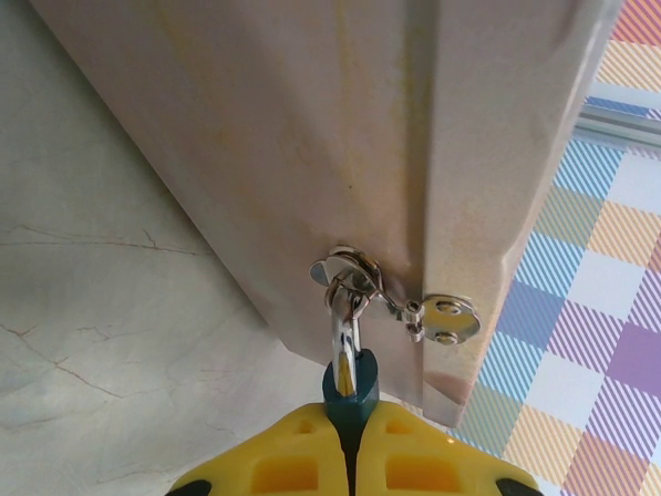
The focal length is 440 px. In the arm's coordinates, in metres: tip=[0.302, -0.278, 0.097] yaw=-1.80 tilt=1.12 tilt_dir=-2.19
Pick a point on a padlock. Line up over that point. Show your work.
Padlock: at (352, 390)
Where the gripper would land: (100, 303)
Offset right in the image ≈ 0.002 m
Offset up in the image ≈ 0.013 m (measured in the arm's xy plane; from this camera angle, the point appears below the landing spot)
Image right, in the arm's axes = (cos(yaw), sin(yaw)) = (cos(-1.80), sin(-1.80)) = (-0.227, -0.974)
Image up, in the arm's axes = (-sin(yaw), cos(yaw)) = (0.974, -0.227)
Move = offset right × image right + offset up × image up = 0.002 × (-0.227, -0.974) + 0.013 × (0.974, -0.227) = (0.012, -0.005) m
Target = tip + move = (0.302, -0.278) + (0.012, -0.005) = (0.314, -0.283) m
Length of the move = √(0.012² + (-0.005)²) = 0.013 m
Lined up before moving (within 0.02 m)? 0.013 < 0.02, so yes
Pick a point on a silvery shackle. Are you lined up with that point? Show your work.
Silvery shackle: at (344, 330)
Where the gripper would land: (100, 303)
Offset right in the image ≈ 0.011 m
Offset up in the image ≈ 0.017 m (measured in the arm's xy plane; from this camera angle, the point appears below the landing spot)
Image right, in the arm's axes = (cos(yaw), sin(yaw)) = (cos(-1.80), sin(-1.80)) = (-0.227, -0.974)
Image up, in the arm's axes = (-sin(yaw), cos(yaw)) = (0.974, -0.227)
Move = offset right × image right + offset up × image up = 0.011 × (-0.227, -0.974) + 0.017 × (0.974, -0.227) = (0.014, -0.015) m
Target = tip + move = (0.302, -0.278) + (0.014, -0.015) = (0.316, -0.293) m
Length of the move = √(0.014² + (-0.015)²) = 0.021 m
Lined up (within 0.02 m)? 0.021 ≥ 0.02, so no
